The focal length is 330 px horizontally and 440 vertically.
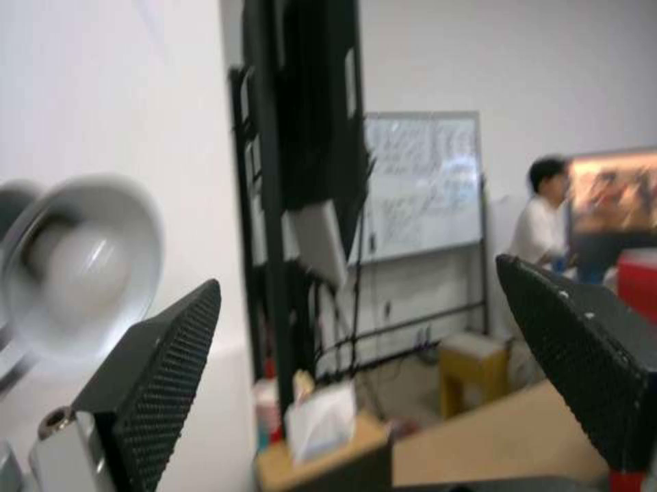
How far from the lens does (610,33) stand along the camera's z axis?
3725 millimetres

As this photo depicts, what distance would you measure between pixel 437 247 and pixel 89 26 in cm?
278.2

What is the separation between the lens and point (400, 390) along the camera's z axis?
8.344ft

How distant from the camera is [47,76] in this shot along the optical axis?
1.495 feet

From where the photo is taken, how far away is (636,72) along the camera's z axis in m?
3.877

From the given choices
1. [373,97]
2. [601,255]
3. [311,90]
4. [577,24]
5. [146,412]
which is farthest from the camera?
[577,24]

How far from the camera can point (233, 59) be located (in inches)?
95.06

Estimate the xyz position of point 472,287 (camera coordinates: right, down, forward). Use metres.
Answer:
(1.444, 0.284, 3.311)

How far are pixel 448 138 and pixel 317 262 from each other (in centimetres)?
210.5

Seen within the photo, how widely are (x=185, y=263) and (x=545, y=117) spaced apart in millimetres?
3977

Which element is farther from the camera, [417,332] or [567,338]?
[417,332]

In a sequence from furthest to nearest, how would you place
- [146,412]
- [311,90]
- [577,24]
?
[577,24] → [311,90] → [146,412]

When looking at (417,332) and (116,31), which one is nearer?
(116,31)

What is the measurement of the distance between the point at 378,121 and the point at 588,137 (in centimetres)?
271.2

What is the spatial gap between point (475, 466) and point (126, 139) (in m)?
0.744

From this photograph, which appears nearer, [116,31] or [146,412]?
[146,412]

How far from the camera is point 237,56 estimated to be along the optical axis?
2426 millimetres

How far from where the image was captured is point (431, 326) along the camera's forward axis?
10.284 ft

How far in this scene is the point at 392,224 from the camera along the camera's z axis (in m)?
2.711

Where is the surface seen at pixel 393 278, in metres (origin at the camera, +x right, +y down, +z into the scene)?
(0.580, 0.193, 2.960)

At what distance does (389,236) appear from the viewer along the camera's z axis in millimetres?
2708

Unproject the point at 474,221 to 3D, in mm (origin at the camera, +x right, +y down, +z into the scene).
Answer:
(1356, -198, 3067)

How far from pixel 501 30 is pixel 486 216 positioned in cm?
138.3
